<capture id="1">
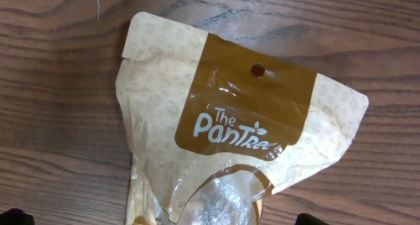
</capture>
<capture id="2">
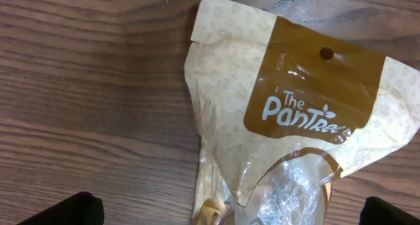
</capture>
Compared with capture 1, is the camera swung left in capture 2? yes
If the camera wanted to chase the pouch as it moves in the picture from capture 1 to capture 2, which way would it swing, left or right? right
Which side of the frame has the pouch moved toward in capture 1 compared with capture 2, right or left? left
